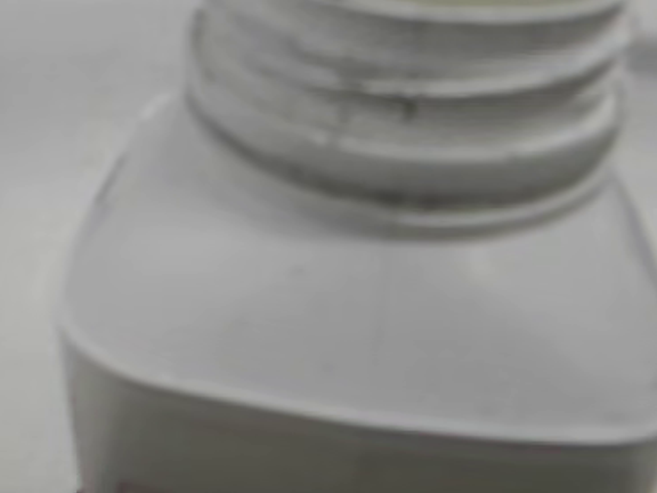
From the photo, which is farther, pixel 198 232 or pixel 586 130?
pixel 586 130

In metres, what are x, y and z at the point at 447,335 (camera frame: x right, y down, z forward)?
(0.030, 0.023, 0.224)

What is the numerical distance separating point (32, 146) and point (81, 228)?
50mm

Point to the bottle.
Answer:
[376, 349]

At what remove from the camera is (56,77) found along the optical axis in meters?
0.32

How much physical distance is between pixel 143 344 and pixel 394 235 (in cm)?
9.2

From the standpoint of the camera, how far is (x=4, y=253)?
0.23 metres

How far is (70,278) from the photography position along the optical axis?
22.3 centimetres

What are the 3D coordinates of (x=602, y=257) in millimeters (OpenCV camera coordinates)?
(84, 3, 271)

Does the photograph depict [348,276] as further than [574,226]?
No

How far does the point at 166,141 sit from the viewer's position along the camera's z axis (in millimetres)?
292

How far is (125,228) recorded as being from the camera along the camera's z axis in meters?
0.24

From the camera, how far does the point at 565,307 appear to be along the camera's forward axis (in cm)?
24.5

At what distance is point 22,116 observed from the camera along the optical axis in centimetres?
29.2

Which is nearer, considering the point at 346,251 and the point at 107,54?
the point at 346,251

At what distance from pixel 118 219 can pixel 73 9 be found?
16.2cm

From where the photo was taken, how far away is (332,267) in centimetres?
24.2

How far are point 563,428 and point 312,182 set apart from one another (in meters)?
0.12
